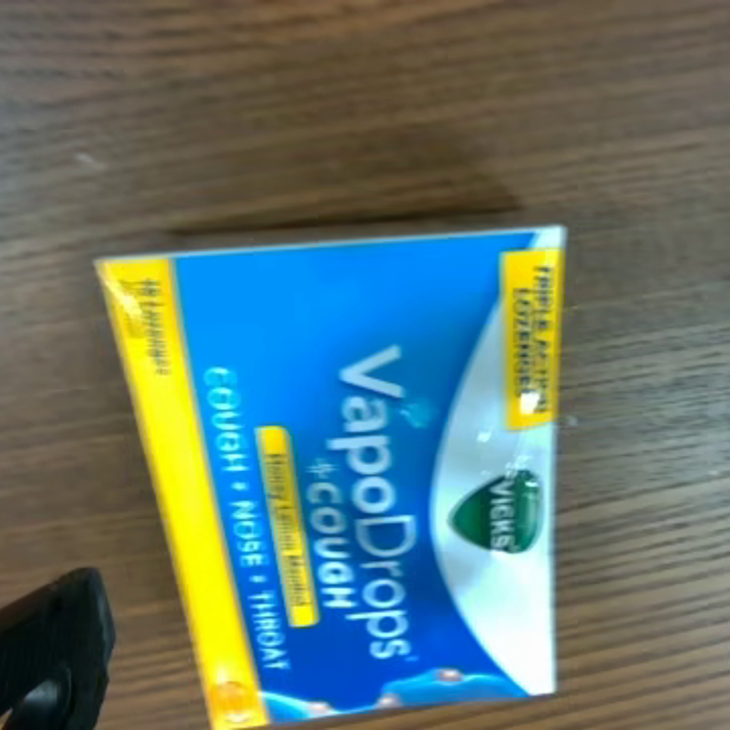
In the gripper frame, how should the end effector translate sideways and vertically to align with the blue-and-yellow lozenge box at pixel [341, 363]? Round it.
left 0.02 m, then up 0.02 m
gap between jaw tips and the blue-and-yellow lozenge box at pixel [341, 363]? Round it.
roughly 0.04 m
